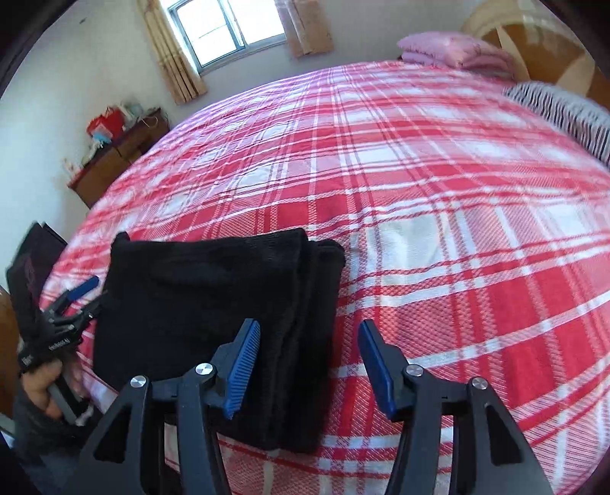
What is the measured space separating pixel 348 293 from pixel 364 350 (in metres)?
0.055

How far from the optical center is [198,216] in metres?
0.293

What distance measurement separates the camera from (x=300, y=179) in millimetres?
270

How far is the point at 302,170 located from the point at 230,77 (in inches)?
90.86

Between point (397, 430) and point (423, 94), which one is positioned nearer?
point (397, 430)

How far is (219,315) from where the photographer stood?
0.148 metres

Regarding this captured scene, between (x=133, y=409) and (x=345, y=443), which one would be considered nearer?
(x=133, y=409)

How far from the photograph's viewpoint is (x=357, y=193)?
215 millimetres

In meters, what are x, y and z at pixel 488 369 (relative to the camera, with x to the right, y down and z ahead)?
(0.093, 0.055, 0.084)

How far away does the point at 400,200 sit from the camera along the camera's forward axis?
0.186 m

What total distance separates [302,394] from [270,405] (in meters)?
0.019

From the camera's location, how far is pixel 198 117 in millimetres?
997

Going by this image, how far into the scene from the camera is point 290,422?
0.102 metres

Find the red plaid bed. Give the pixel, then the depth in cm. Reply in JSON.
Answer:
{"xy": [439, 229], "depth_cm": 15.1}

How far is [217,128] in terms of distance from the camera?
0.595 meters

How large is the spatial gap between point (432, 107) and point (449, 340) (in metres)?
0.458

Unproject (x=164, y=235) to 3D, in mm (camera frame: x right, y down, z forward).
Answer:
(-212, -39, 301)

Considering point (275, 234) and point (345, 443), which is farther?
point (275, 234)

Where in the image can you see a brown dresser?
(114,160)
